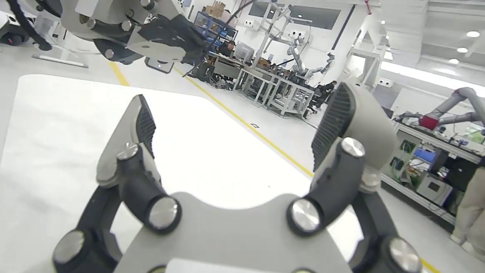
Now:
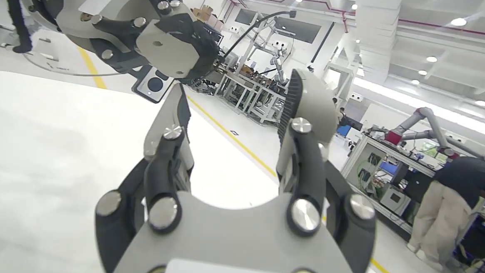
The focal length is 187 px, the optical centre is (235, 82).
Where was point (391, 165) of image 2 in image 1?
[428, 153]
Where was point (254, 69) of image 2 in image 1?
[271, 62]
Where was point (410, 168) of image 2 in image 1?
[451, 155]
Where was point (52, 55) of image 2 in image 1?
[82, 63]
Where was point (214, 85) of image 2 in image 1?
[232, 80]
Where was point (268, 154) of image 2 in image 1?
[290, 145]
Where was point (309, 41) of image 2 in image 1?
[328, 28]
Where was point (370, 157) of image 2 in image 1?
[403, 144]
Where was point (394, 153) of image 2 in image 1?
[431, 140]
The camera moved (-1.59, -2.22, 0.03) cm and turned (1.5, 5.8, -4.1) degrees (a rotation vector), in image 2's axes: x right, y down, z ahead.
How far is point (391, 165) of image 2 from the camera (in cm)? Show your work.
In image 1: (428, 153)
Lens distortion: small
With the camera's turn undone = (428, 153) rotated by (-1.5, -5.8, 4.1) degrees = (389, 164)
Disparity in x = 389 - 391 = -2 px, too small to triangulate
Estimated depth ~ 270.0 cm
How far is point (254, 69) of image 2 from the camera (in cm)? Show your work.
In image 1: (271, 62)
Lens distortion: small
With the camera's turn undone = (271, 62) rotated by (-1.5, -5.8, 4.1) degrees = (253, 69)
Disparity in x = 253 - 254 = -1 px, too small to triangulate
Estimated depth ~ 462.9 cm
